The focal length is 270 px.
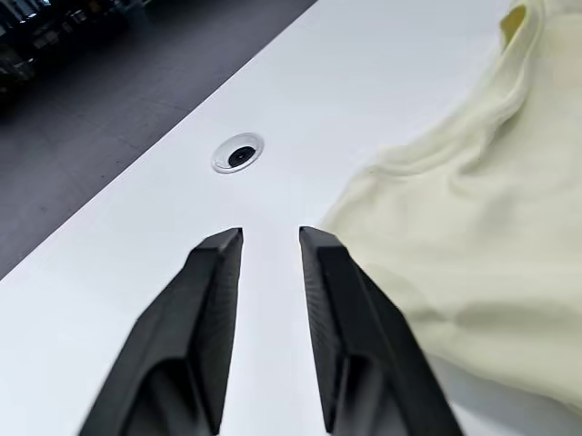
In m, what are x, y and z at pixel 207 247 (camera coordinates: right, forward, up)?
(-0.023, 0.077, -0.005)

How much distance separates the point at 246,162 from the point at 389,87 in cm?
17.0

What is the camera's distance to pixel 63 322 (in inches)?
9.54

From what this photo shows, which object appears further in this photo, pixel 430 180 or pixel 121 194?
pixel 121 194

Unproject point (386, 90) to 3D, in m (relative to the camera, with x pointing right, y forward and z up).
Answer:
(0.102, 0.290, 0.147)

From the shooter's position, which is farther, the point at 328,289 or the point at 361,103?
the point at 361,103

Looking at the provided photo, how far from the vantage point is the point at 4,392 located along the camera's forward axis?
215mm

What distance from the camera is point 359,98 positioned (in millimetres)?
299

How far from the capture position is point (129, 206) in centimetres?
32.7

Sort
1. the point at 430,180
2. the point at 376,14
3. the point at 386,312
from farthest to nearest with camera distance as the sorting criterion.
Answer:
the point at 376,14
the point at 430,180
the point at 386,312

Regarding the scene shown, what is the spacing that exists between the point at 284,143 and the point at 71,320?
0.26 m

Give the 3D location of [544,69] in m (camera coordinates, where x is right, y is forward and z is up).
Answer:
(0.203, 0.216, 0.128)

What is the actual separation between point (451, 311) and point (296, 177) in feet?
0.55

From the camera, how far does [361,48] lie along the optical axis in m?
0.37

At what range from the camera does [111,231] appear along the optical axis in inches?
12.12

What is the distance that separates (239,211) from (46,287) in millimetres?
219

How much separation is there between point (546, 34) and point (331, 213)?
0.855 ft

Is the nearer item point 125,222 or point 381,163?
point 381,163

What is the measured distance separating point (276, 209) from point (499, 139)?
0.17m

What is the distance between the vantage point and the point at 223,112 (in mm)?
396

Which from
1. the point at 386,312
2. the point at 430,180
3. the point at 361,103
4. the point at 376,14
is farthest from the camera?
the point at 376,14

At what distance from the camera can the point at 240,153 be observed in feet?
1.04

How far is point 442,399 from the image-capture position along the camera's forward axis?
0.152 ft
